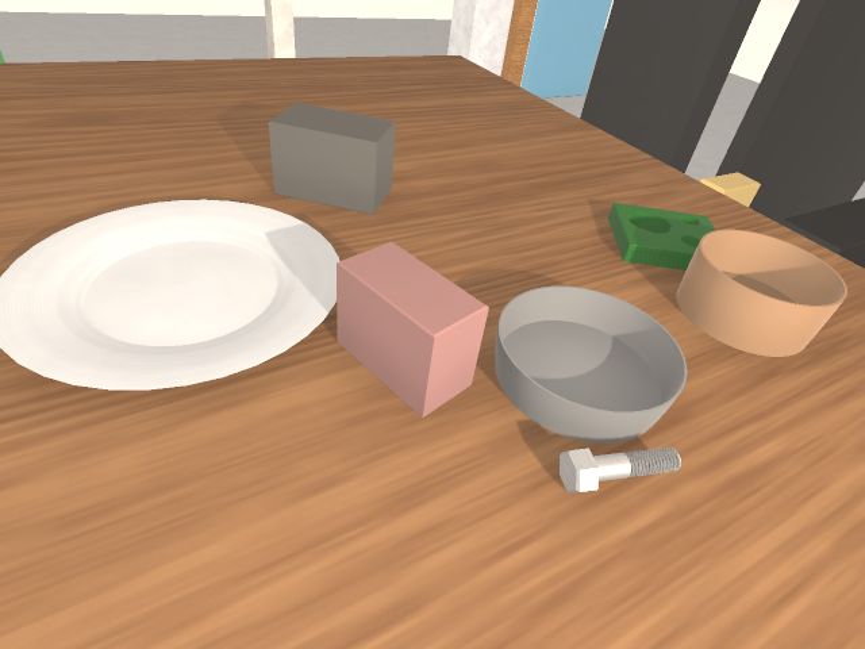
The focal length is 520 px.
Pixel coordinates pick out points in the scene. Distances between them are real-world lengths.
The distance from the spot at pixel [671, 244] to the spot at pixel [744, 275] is 2 in.
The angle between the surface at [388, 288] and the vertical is 89°.
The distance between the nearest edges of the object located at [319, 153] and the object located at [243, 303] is 2 in.
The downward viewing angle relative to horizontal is 40°.
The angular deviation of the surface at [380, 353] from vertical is 0°.
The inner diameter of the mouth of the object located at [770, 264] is 4 in.
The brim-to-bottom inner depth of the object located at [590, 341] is 1 in.
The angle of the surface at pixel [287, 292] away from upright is 68°.
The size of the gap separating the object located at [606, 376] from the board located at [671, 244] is 4 in.
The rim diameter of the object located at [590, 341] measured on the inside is 4 in.
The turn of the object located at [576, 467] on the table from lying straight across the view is 12°.
